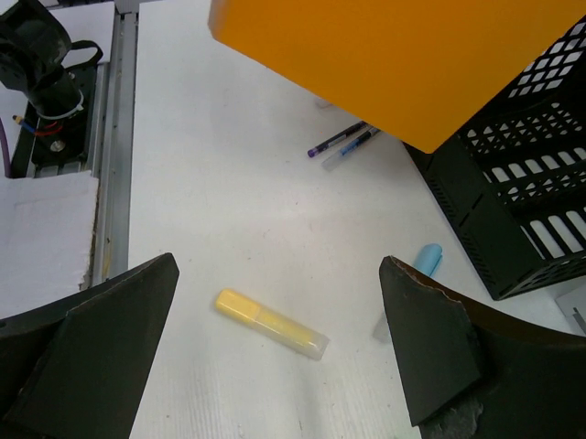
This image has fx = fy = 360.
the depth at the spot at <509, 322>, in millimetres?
82 mm

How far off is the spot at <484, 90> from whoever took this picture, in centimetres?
30.2 cm

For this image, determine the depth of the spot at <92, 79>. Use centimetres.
56.0 cm

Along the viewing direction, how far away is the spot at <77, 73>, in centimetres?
56.7 cm

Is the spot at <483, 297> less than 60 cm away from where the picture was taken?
yes

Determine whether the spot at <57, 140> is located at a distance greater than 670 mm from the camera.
no

